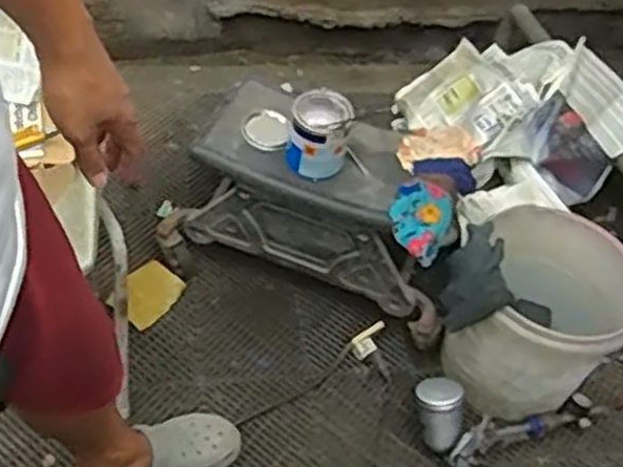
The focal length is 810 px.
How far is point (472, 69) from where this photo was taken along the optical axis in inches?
72.48

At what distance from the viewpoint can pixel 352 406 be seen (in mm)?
1484

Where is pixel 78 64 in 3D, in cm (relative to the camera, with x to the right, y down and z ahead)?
(-17.4, -12.6, 59.3)

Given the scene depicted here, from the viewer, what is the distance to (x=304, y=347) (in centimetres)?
155.6

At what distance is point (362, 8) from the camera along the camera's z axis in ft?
7.331

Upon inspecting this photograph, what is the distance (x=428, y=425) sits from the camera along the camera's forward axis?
4.579 ft

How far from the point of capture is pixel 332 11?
222.0cm

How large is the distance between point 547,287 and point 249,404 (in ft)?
1.865

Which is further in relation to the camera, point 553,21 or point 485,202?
point 553,21

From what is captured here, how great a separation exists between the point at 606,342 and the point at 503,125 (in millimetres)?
600

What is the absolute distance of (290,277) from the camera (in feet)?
5.374

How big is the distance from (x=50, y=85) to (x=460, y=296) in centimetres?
86.0

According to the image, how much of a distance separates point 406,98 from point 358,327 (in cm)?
65.5

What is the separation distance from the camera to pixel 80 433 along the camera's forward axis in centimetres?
106.4

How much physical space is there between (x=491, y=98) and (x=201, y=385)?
34.51 inches

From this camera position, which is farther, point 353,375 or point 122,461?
point 353,375

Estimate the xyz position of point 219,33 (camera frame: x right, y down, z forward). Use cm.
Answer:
(-26.1, -56.6, 225.6)

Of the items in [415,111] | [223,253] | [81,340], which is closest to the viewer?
[81,340]

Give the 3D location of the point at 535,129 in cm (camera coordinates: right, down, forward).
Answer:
(50.1, -23.3, 183.2)

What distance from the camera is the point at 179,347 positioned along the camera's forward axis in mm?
1527

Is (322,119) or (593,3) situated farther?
(593,3)

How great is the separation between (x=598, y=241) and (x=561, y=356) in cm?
23.0

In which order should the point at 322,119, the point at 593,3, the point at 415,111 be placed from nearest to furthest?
the point at 322,119, the point at 415,111, the point at 593,3
